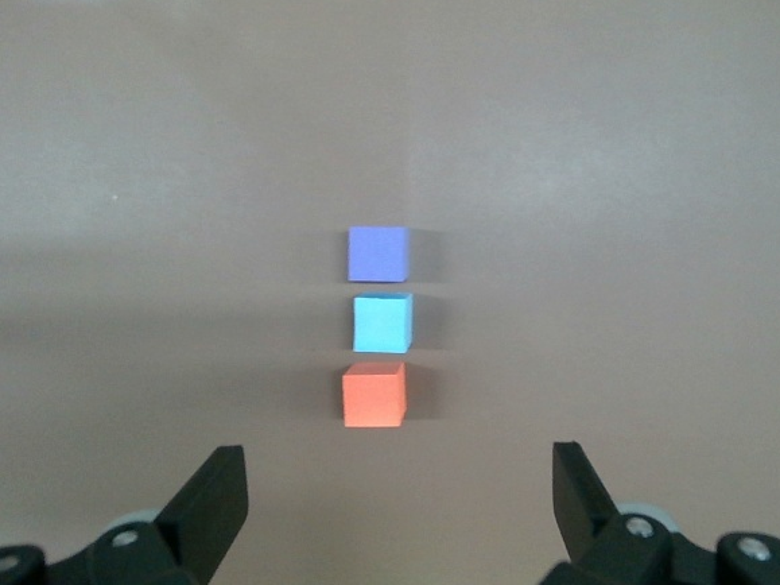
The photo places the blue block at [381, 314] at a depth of 58.5 cm.
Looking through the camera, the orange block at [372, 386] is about 58.9 cm away.
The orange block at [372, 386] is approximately 7.0 cm in width.
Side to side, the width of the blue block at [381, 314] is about 6.4 cm.
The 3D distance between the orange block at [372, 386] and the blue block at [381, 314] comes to 8.2 cm.
